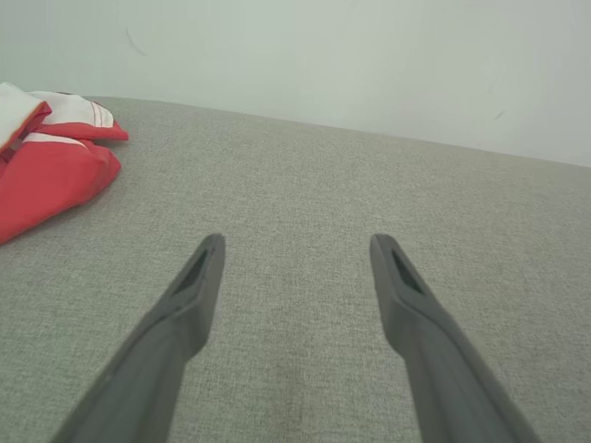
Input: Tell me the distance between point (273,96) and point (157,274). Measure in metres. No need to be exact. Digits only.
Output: 0.41
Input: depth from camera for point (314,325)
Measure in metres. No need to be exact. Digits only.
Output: 0.20
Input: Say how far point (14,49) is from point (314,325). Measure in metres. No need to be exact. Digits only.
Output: 0.62
